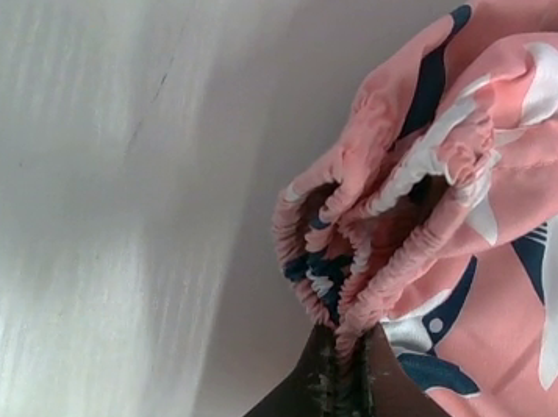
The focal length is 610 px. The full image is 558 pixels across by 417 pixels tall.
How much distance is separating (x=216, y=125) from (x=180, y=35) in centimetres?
2.5

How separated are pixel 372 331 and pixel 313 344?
0.01m

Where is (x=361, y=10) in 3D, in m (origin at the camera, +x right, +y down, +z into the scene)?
(0.025, -0.059, 0.184)

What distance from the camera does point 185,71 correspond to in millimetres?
167

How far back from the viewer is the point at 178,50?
16.5cm

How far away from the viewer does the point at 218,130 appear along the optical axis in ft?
0.58

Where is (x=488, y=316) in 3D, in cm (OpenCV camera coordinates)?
(6.7, 3.4, 18.8)

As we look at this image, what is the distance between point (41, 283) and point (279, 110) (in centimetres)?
8.0

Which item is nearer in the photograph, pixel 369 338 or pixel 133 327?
pixel 369 338

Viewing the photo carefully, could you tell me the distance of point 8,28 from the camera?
0.15m

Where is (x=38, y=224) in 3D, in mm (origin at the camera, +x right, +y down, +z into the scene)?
(-60, 4, 162)

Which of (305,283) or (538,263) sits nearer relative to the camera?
(305,283)

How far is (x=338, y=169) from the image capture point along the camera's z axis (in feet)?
0.44

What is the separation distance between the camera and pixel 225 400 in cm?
20.2

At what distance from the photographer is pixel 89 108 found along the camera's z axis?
0.523 feet

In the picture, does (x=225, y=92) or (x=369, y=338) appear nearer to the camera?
(x=369, y=338)

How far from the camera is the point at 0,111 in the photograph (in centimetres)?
15.1

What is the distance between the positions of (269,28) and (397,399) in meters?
0.12

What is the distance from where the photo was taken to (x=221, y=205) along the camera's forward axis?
0.18m

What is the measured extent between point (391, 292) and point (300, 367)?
3.6 cm

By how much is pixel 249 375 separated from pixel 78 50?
11.1cm
